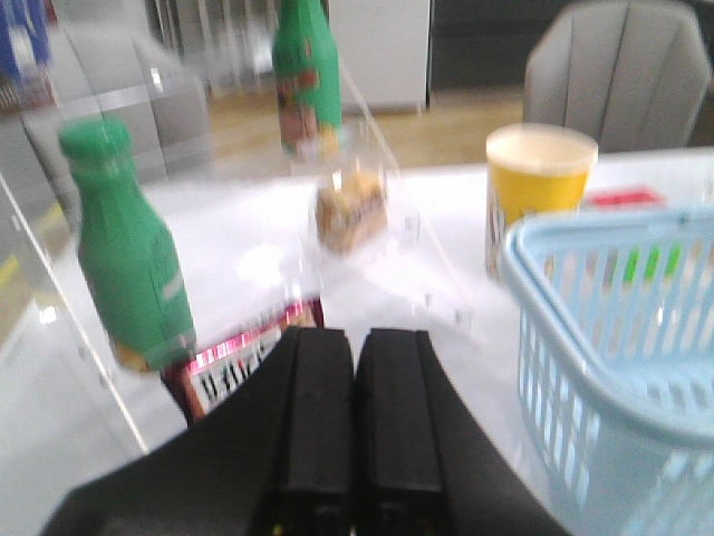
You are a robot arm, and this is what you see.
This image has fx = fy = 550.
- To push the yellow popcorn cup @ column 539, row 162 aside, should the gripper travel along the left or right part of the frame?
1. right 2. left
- 1
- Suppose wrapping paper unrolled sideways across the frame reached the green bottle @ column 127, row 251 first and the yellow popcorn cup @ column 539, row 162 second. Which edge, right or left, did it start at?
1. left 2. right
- 1
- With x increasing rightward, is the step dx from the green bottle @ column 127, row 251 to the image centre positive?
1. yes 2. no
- 1
